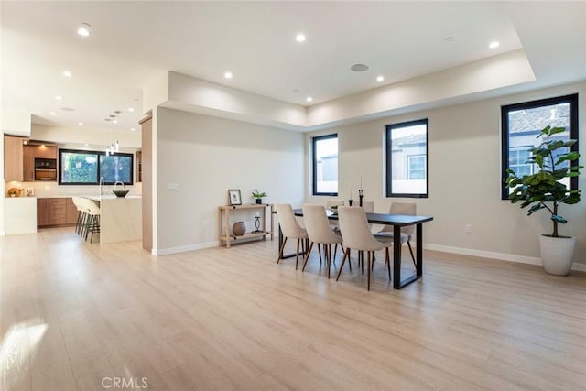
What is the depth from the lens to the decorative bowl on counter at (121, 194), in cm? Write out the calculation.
Opposite edges: (112, 191), (129, 191)
Actual span parallel to the image plane ≈ 36.5 cm
Span in the image = 129 - 112 = 17 px
Focal length ≈ 300 px
Distance from the camera = focal length * actual span / span in the image = 300 * 36.5 / 17 = 644.1 cm
